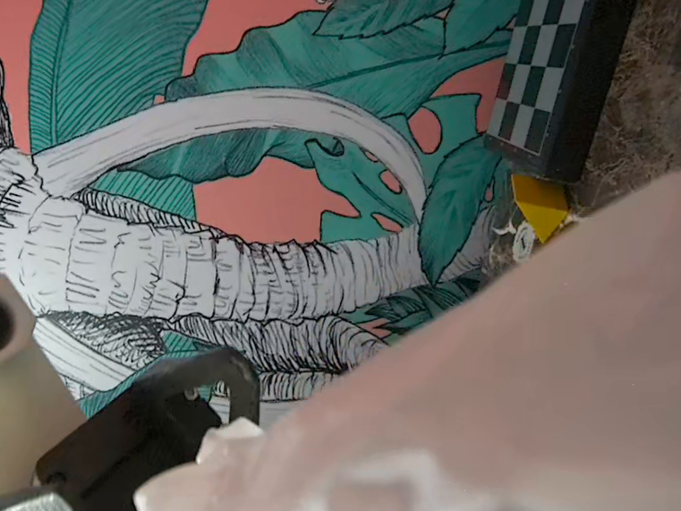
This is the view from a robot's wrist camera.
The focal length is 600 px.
- the point at 404,43 z-depth (millimeters): 672
- d(the point at 549,115, the point at 178,90) (millimeters): 368
- the point at 436,8 depth from viewpoint (millimeters): 671
- the point at 549,115 camera distance (millimeters): 526
